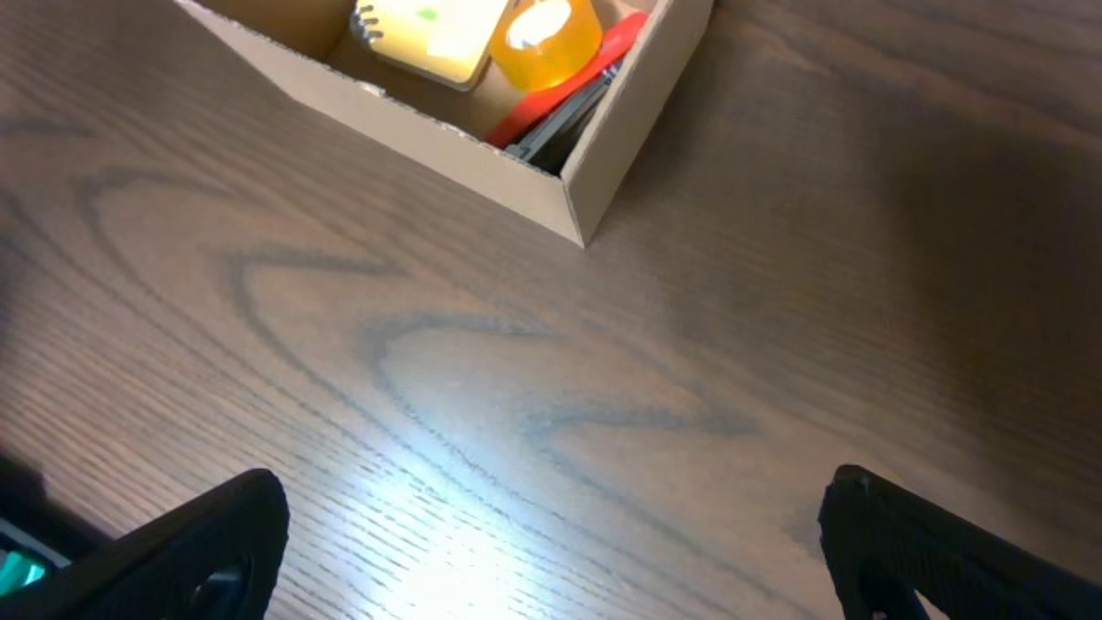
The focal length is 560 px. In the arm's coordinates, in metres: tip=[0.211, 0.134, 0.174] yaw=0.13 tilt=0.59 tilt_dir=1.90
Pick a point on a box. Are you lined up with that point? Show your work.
Box: at (357, 83)
Going straight down, the gripper lands at: (596, 434)
Error right in the picture ≈ -0.081 m
Error up in the picture ≈ 0.131 m
Picture right, in the arm's axes = (cos(yaw), sin(yaw)) = (cos(0.13), sin(0.13)) = (0.992, 0.130)
Picture up, in the arm's axes = (-sin(yaw), cos(yaw)) = (-0.130, 0.992)
Move = error right × picture right + error up × picture up = -0.081 × (0.992, 0.130) + 0.131 × (-0.130, 0.992) = (-0.097, 0.119) m
Goal = tip + move = (0.211, 0.134) + (-0.097, 0.119) = (0.114, 0.253) m
Length of the move = √((-0.097)² + 0.119²) = 0.154 m
Lined up (within 0.02 m)? 0.154 ≥ 0.02, so no
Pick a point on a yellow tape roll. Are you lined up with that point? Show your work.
Yellow tape roll: at (544, 43)
Going straight down, the gripper lands at: (596, 434)
Error right in the picture ≈ -0.021 m
Error up in the picture ≈ 0.181 m
Picture right, in the arm's axes = (cos(yaw), sin(yaw)) = (cos(0.13), sin(0.13)) = (0.992, 0.130)
Picture up, in the arm's axes = (-sin(yaw), cos(yaw)) = (-0.130, 0.992)
Move = error right × picture right + error up × picture up = -0.021 × (0.992, 0.130) + 0.181 × (-0.130, 0.992) = (-0.044, 0.177) m
Goal = tip + move = (0.211, 0.134) + (-0.044, 0.177) = (0.167, 0.311) m
Length of the move = √((-0.044)² + 0.177²) = 0.182 m
Lined up (within 0.02 m)? 0.182 ≥ 0.02, so no
